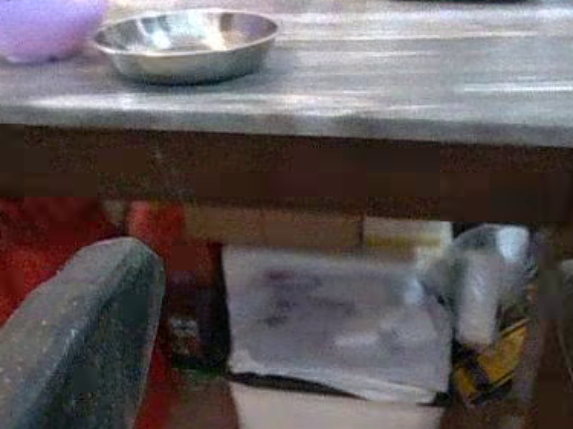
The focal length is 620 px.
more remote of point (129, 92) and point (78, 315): point (129, 92)
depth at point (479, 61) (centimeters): 52.9
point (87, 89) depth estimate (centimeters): 49.4
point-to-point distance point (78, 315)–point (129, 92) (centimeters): 43.3
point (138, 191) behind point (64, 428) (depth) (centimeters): 45.7
